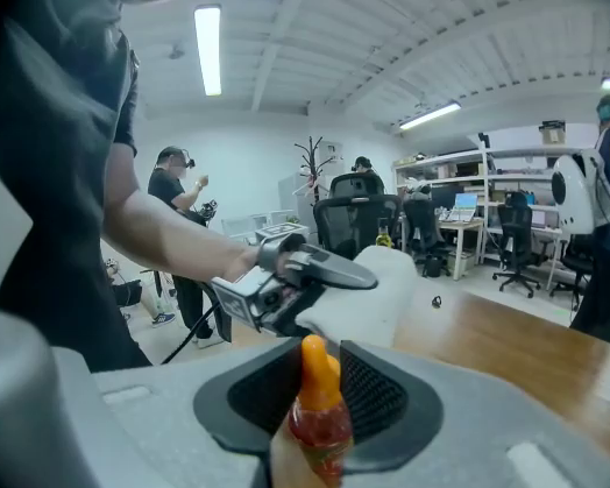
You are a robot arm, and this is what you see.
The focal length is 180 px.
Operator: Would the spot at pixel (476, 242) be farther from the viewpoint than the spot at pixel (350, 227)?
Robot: Yes
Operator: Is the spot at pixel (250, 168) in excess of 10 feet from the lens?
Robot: No
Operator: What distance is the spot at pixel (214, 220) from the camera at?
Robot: 7.7 feet
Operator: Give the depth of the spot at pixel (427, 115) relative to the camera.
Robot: 6.8 feet
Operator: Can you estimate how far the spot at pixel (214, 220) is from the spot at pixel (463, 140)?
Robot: 16.7 feet
